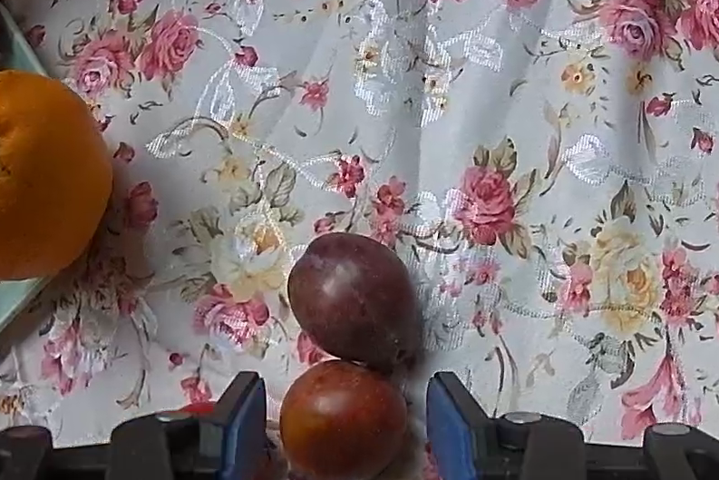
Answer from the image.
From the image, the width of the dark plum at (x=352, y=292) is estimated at 0.038 m.
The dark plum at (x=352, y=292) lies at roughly 0.180 m from the camera.
